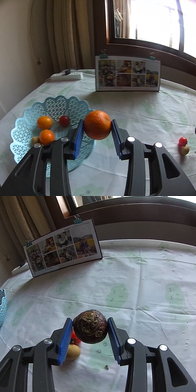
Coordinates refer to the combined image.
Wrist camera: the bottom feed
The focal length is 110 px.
I'm curious how wide the dark brown wrinkled fruit near (90, 328) is. Tell me briefly. -> Somewhere near 1.5 in.
which is deeper the dark brown wrinkled fruit near (90, 328) or the tablecloth near (152, 291)
Tell me briefly. -> The tablecloth is the farther one.
